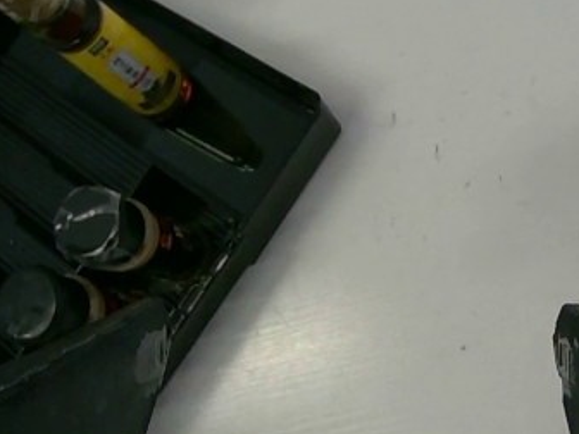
range to the amber bottles at (119, 57) from gripper tips ... 12.3 inches
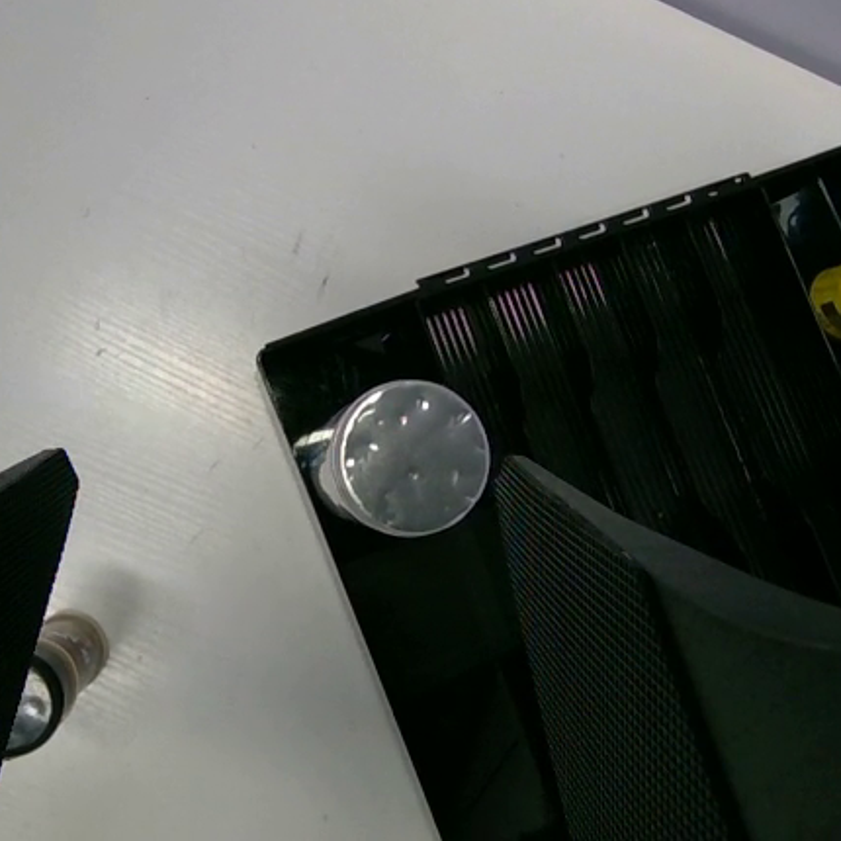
range to the white-lidded bottle at (413, 460) from gripper tips ... 5.5 inches
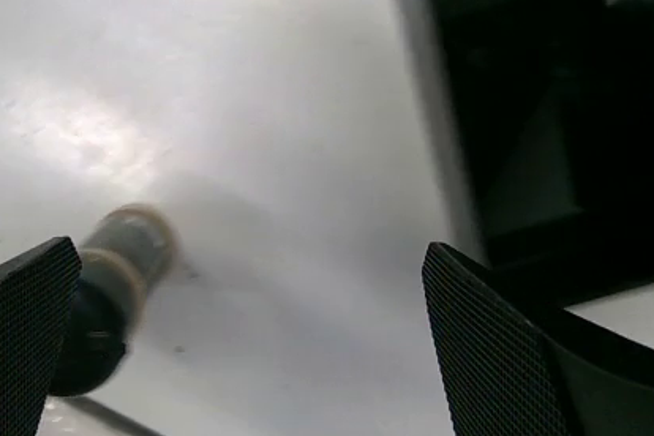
range to the dark bottle at (108, 294) from gripper tips ... 2.3 inches
